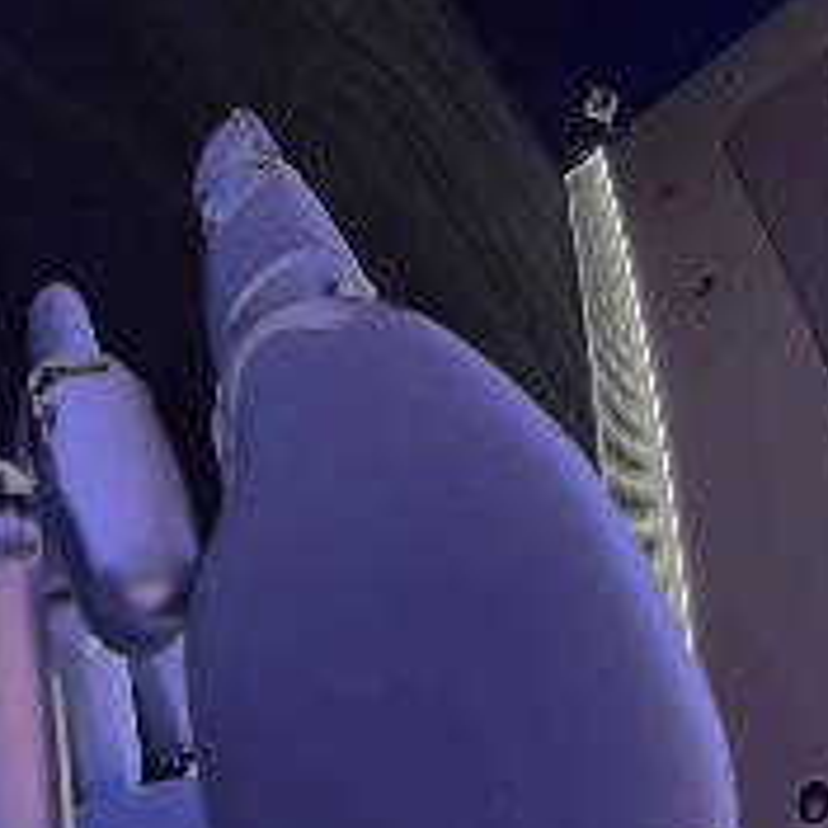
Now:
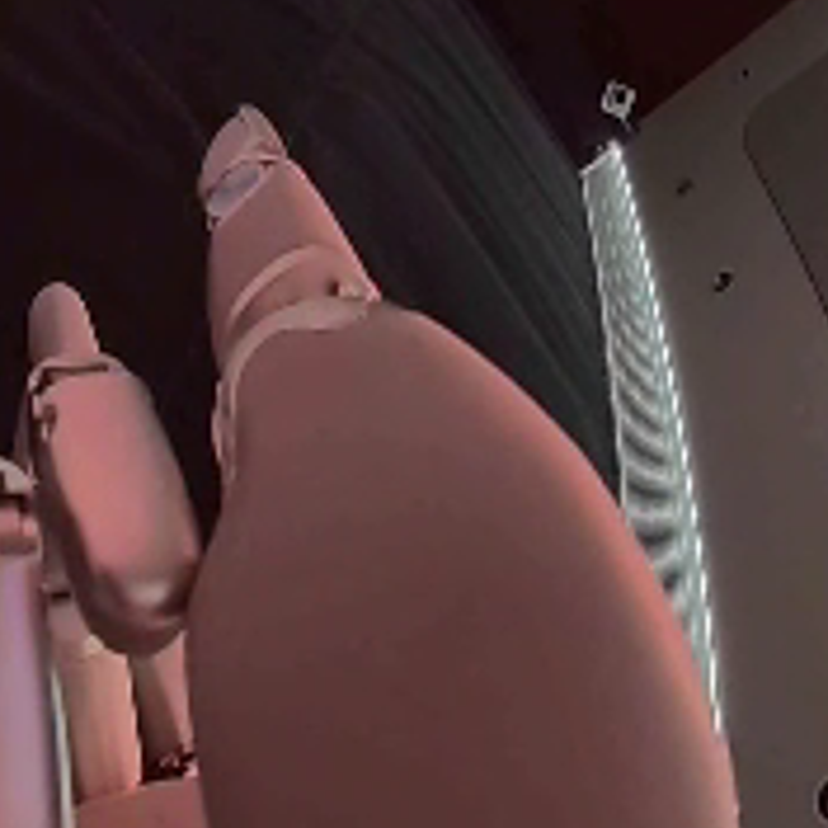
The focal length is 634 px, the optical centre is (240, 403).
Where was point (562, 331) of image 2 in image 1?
[543, 335]
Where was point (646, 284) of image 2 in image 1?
[628, 284]
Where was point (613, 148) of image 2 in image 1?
[597, 153]
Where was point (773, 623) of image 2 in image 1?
[754, 627]
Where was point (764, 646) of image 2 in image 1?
[744, 650]
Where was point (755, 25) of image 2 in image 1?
[739, 33]
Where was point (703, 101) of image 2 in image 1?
[686, 107]
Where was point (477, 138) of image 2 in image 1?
[460, 142]
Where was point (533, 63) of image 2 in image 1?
[518, 68]
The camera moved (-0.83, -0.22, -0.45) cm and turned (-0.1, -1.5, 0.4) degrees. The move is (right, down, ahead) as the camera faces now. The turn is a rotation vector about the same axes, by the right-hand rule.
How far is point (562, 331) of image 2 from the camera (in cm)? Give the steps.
Same point in image 1: (543, 335)
Lens distortion: too large to triangulate
Depth by eye ≈ 176.7 cm
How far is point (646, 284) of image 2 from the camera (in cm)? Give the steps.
Same point in image 1: (628, 284)
Lens distortion: too large to triangulate
Depth by eye ≈ 198.9 cm
